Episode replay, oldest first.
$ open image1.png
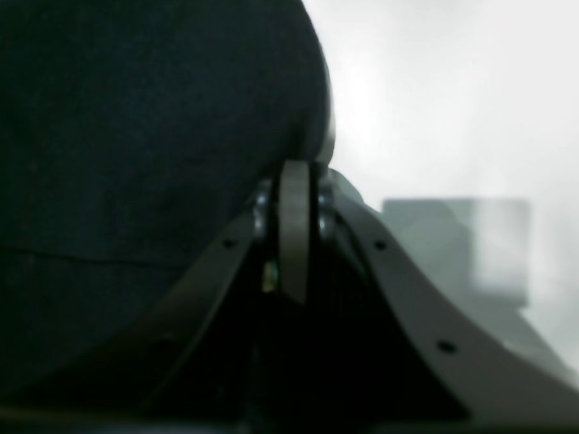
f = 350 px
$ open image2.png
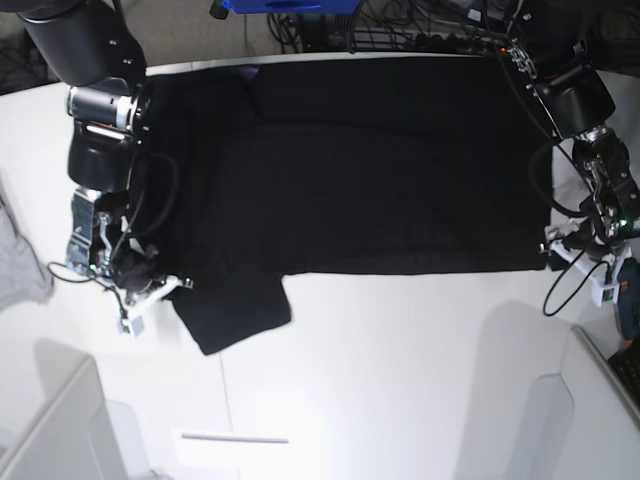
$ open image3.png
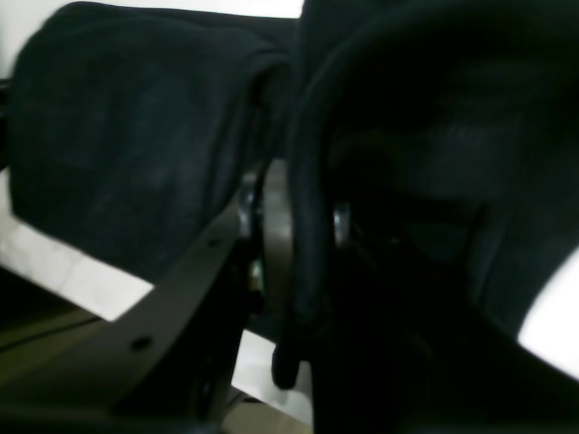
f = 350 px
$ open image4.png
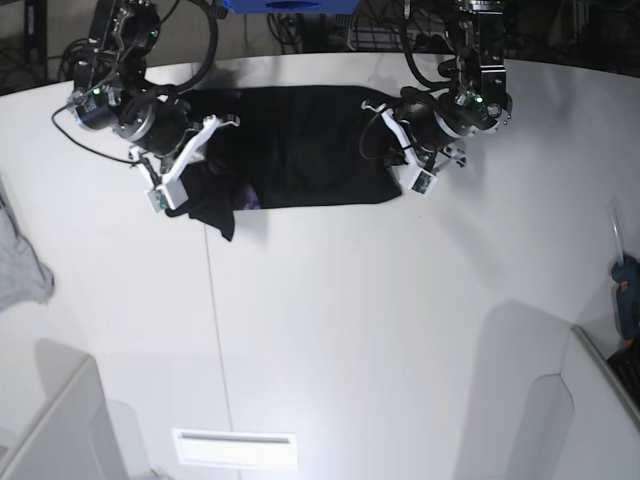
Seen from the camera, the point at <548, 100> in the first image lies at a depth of 9.9 cm.
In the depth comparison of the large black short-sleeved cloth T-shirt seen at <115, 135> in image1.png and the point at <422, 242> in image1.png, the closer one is the point at <422, 242> in image1.png.
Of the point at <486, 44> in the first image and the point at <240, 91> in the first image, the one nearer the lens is the point at <486, 44> in the first image.
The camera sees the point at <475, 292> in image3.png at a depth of 15.7 cm.
